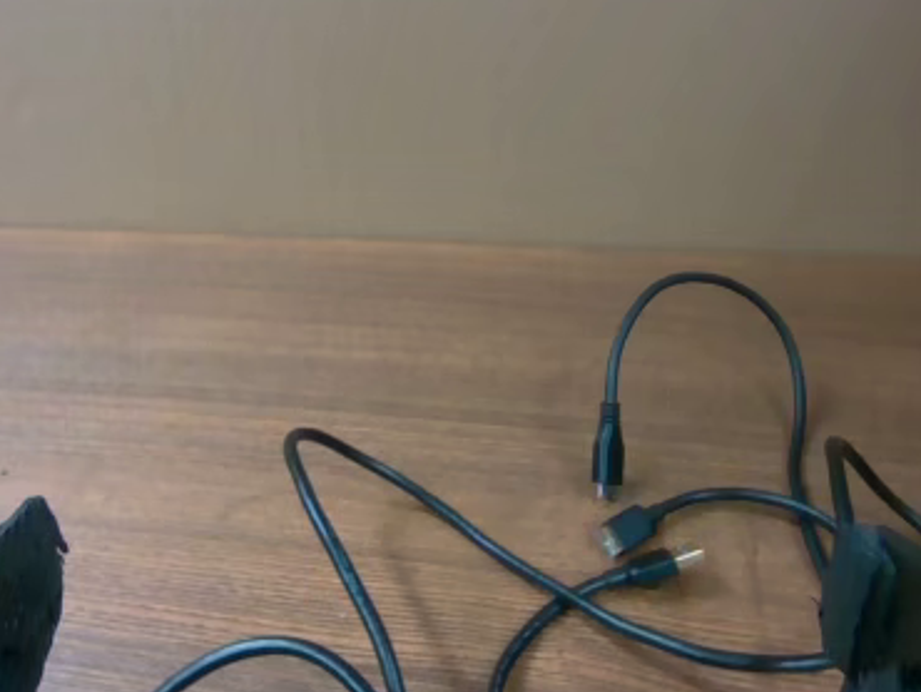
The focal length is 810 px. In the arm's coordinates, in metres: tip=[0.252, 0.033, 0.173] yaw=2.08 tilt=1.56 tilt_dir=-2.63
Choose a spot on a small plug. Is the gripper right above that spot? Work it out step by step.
Small plug: at (608, 436)
Spot straight below the gripper: below the picture
Gap right in the picture ≈ 0.067 m
Gap up in the picture ≈ 0.236 m
Picture right, in the arm's axes = (cos(yaw), sin(yaw)) = (cos(2.08), sin(2.08)) = (-0.487, 0.873)
Picture up, in the arm's axes = (-sin(yaw), cos(yaw)) = (-0.873, -0.487)
Move = gap right · picture right + gap up · picture up = 0.067 · (-0.487, 0.873) + 0.236 · (-0.873, -0.487) = (-0.239, -0.056) m
Target = tip + move = (0.252, 0.033) + (-0.239, -0.056) = (0.013, -0.023) m
Length of the move = √((-0.239)² + (-0.056)²) = 0.245 m
Lined up (within 0.02 m)? 0.245 ≥ 0.02, so no
